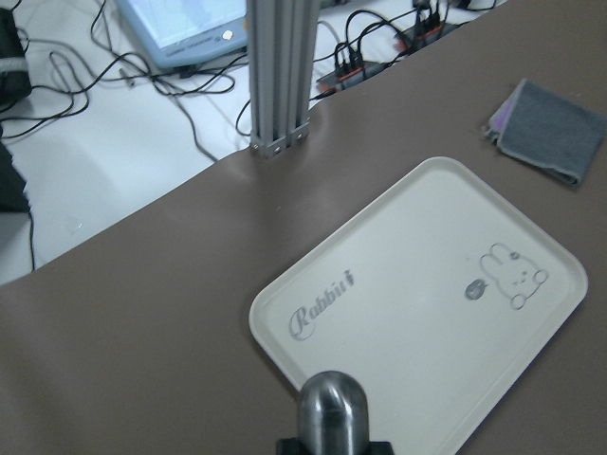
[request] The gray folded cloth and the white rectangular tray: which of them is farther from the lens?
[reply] The gray folded cloth.
